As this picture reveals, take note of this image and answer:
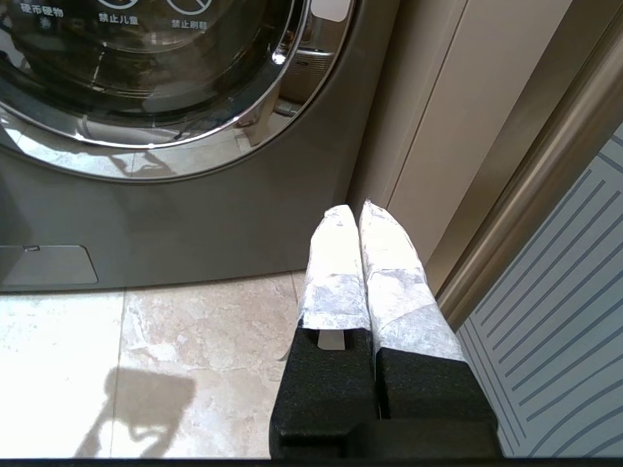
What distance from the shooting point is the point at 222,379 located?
2.355 feet

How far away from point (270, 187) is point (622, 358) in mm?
521

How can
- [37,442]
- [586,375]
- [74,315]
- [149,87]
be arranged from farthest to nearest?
[74,315] > [37,442] > [149,87] > [586,375]

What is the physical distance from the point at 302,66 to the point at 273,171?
175mm

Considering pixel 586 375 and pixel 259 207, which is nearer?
pixel 586 375

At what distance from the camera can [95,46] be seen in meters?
0.47

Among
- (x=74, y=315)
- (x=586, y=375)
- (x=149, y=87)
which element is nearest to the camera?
(x=586, y=375)

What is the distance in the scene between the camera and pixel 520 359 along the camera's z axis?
31.4cm

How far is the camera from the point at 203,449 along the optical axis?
64.3 cm

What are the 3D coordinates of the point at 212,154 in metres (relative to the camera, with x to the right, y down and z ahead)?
(-0.140, -0.110, 0.590)

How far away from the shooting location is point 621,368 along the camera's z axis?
0.26 m

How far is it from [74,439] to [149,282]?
0.894ft

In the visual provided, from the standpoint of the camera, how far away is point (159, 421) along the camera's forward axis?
25.91 inches

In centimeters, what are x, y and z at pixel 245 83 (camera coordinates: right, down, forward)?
(-8.7, -19.6, 54.9)

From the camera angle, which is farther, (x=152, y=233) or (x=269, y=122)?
(x=152, y=233)

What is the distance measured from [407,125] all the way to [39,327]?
0.70 meters

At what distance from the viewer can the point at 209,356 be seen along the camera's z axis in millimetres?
740

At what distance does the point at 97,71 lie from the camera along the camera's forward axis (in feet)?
1.62

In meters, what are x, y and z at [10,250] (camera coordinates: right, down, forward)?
(-0.477, 0.026, 0.665)

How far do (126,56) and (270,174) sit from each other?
25.6 centimetres

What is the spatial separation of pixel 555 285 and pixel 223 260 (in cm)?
59.4

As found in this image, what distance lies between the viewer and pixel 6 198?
0.59m

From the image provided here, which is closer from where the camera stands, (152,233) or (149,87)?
(149,87)
